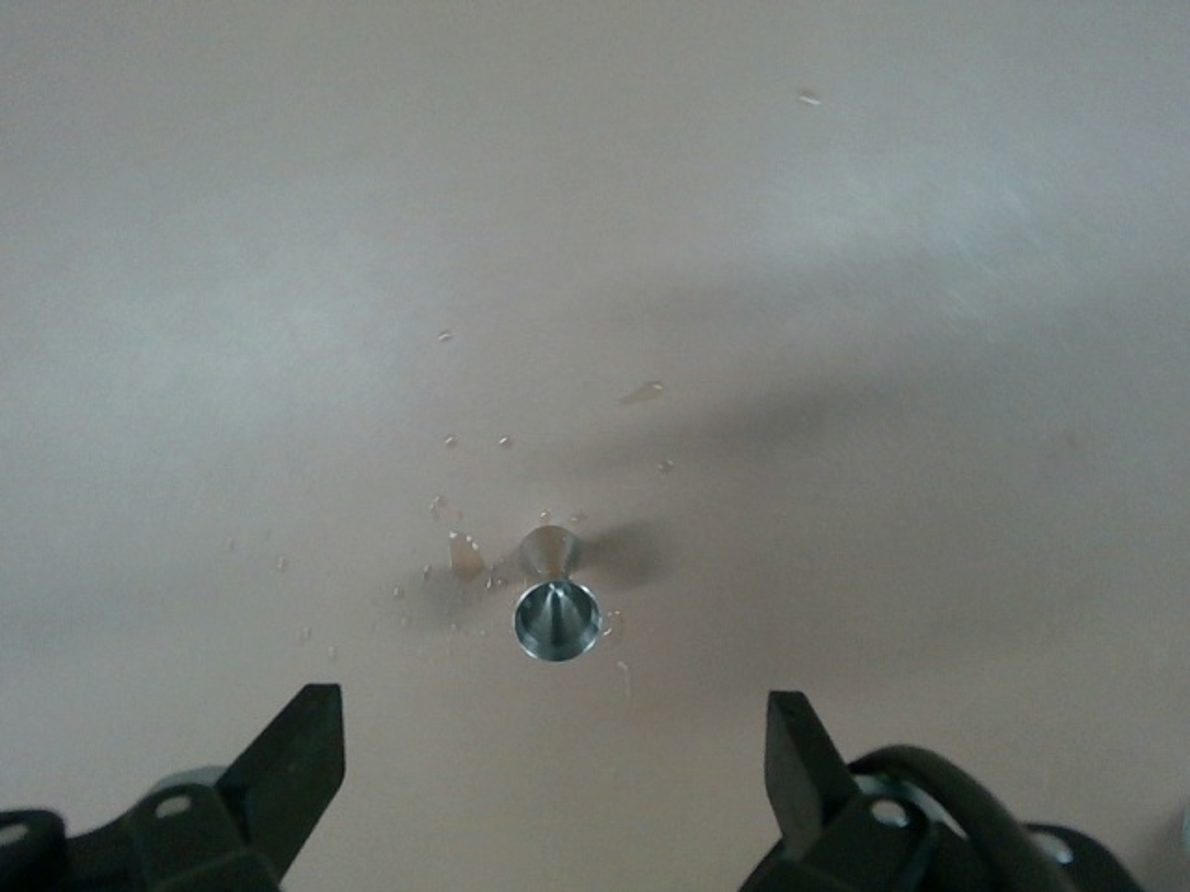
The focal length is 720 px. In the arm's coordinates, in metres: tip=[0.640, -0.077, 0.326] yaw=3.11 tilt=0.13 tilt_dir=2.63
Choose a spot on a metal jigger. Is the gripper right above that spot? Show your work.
Metal jigger: pixel (555, 617)
Where the gripper would land: (530, 474)
Error right in the image: about 0.009 m
Error up in the image: about -0.061 m
Image right, in the arm's axes = (cos(yaw), sin(yaw)) = (cos(3.11), sin(3.11)) = (-1.000, 0.032)
Image up, in the arm's axes = (-sin(yaw), cos(yaw)) = (-0.032, -1.000)
Move = error right * image right + error up * image up = 0.009 * (-1.000, 0.032) + (-0.061) * (-0.032, -1.000) = (-0.007, 0.061) m
Goal = tip + move = (0.640, -0.077) + (-0.007, 0.061) = (0.633, -0.016) m
Distance to move = sqrt((-0.007)^2 + 0.061^2) = 0.061 m
Lined up (within 0.02 m)? 0.061 >= 0.02, so no
